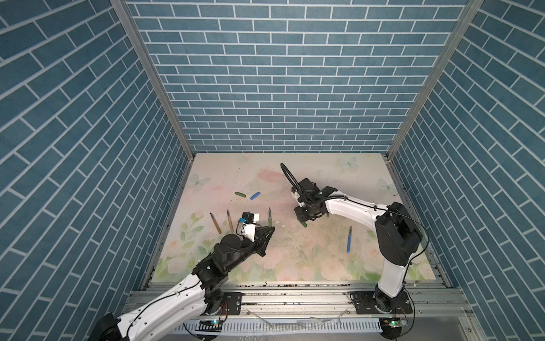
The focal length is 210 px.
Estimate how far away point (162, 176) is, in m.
0.987
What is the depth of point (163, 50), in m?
0.833
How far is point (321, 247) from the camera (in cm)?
89.2
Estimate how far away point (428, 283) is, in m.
0.824
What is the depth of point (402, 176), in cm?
116.6
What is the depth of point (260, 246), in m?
0.658
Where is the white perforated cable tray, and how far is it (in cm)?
(227, 327), 71.2 cm
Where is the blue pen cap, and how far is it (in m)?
(256, 195), 1.054 m
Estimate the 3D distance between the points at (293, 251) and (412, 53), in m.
0.943
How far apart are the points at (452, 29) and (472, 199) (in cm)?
63.1
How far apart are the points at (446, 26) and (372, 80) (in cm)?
29.0
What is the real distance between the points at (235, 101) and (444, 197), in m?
1.009
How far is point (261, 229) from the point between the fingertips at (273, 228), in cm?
5.4
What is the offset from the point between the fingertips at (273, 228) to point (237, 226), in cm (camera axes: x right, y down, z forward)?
-10.8, -3.6, -11.0
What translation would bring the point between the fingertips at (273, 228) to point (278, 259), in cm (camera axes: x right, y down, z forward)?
1.3, 15.6, 10.3
